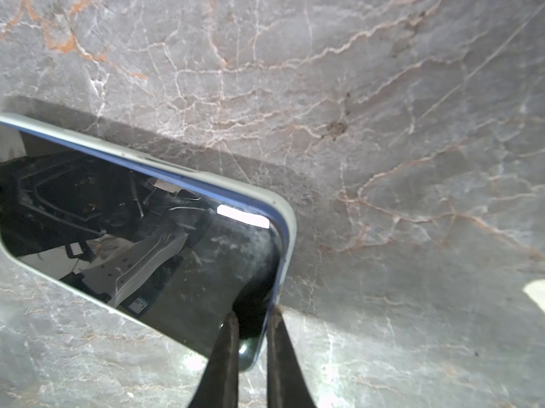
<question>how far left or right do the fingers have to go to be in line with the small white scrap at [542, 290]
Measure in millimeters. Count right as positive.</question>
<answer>94</answer>
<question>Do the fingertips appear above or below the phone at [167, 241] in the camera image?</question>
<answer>below</answer>
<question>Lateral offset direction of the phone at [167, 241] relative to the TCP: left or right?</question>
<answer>left</answer>
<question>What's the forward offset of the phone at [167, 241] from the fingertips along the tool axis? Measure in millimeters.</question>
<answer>19</answer>
